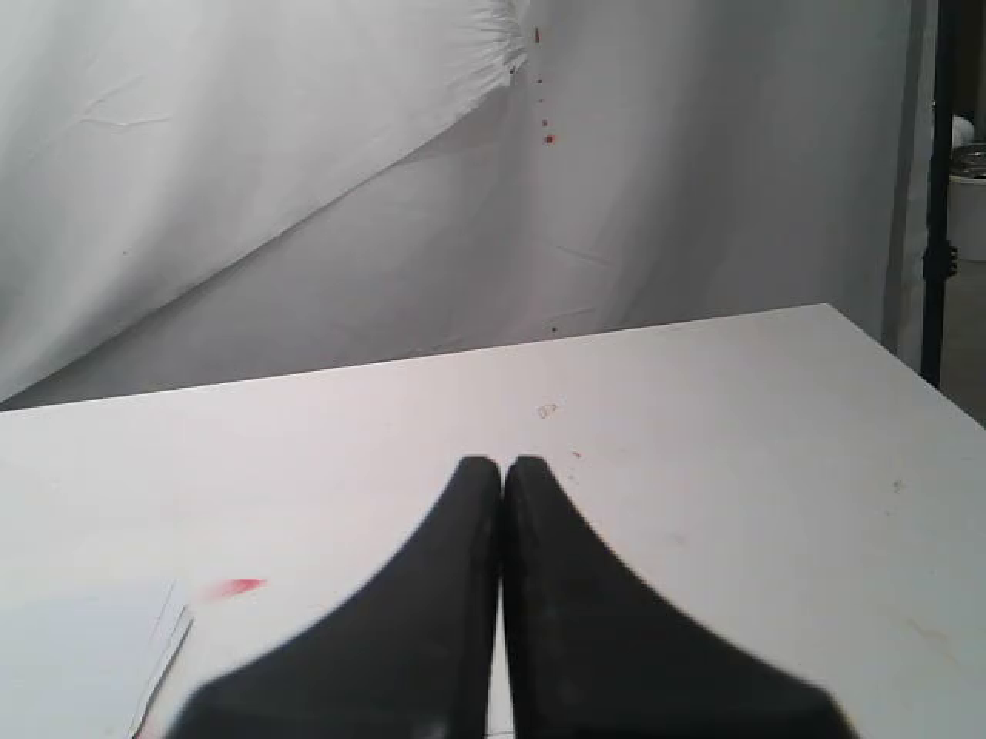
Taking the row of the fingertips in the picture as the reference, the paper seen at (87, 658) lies below it.
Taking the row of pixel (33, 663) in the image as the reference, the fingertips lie above it.
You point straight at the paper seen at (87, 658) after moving 0.210 m to the left and 0.222 m down.
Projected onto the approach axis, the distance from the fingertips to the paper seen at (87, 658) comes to 0.218 m.
